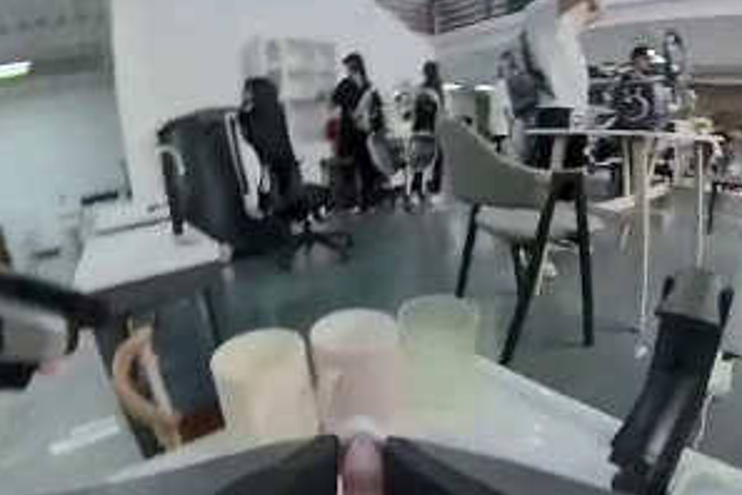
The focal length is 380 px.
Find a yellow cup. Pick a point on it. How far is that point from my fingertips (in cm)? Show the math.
Where the fingertips would meet: at (339, 434), depth ≈ 10.7 cm
Yellow cup: at (261, 381), depth ≈ 28.9 cm
Forward = object depth - fingertip depth = 28.9 - 10.7 = 18.2 cm
Right of the fingertips ≈ -7.5 cm
Down from the fingertips ≈ 4.7 cm
Distance = sqrt(forward^2 + right^2 + down^2) = sqrt(18.2^2 + (-7.5)^2 + 4.7^2) = 20.2 cm
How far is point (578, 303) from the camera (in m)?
1.577
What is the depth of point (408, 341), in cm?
33.5
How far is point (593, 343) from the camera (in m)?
1.263
